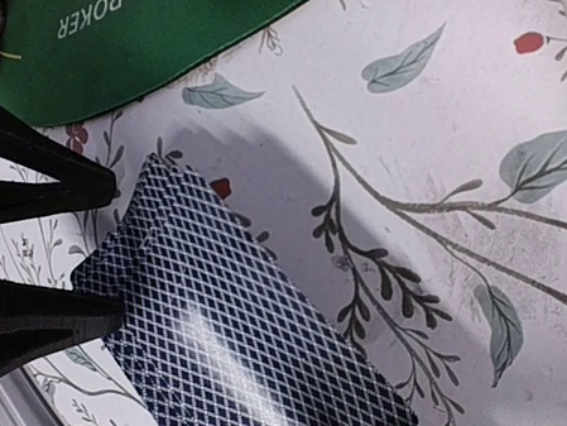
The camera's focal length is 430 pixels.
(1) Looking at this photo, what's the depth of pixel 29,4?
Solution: It's roughly 19.3 cm from the lens.
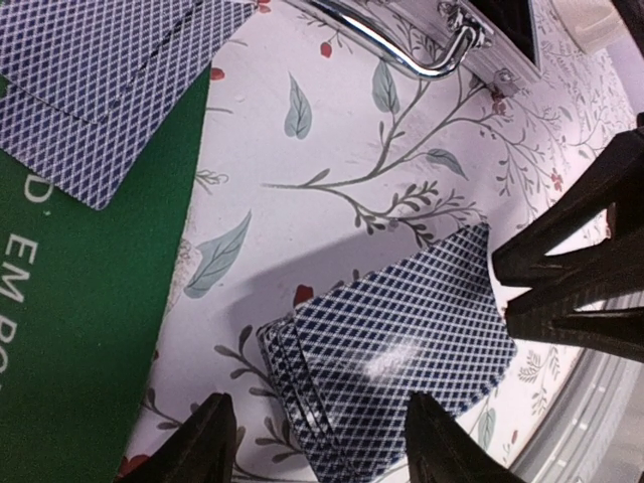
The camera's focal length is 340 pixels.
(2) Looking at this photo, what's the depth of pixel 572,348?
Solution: It's roughly 18.7 cm from the lens.
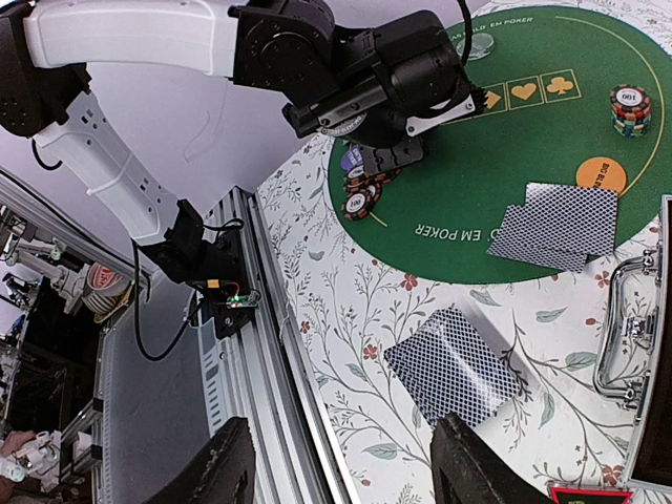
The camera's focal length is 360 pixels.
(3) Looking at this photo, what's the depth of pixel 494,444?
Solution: It's roughly 22.0 cm from the lens.
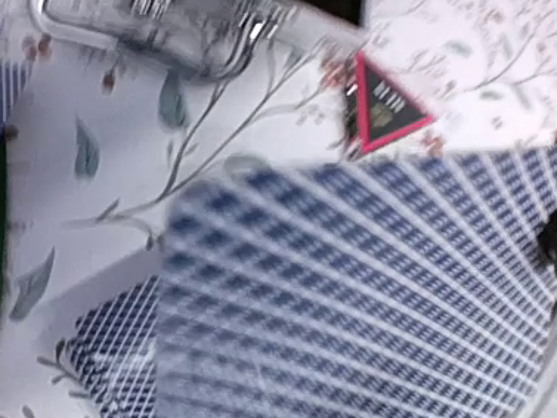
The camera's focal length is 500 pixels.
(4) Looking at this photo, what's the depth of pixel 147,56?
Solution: It's roughly 21.1 cm from the lens.
